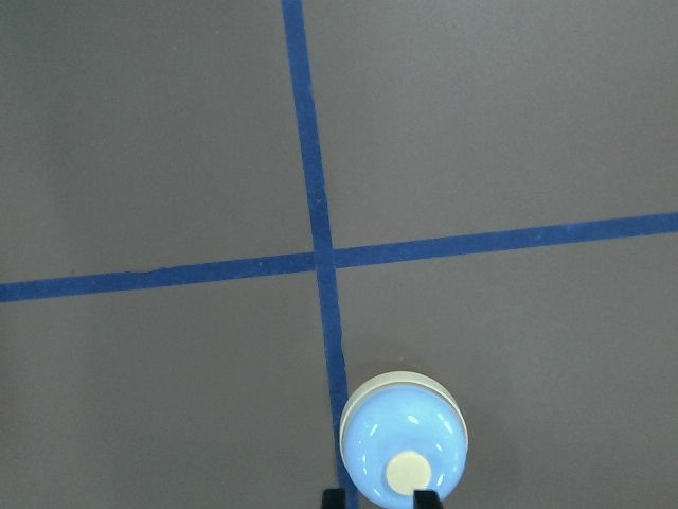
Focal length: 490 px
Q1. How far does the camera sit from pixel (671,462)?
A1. 25.6 cm

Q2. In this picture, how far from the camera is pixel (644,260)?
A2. 24.8 cm

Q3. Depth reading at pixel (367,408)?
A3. 23.4 cm

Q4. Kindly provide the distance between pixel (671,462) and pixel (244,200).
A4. 26.3 cm

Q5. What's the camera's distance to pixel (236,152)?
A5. 25.1 cm

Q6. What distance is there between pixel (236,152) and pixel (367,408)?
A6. 14.3 cm

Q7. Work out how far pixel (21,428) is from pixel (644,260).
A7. 34.2 cm

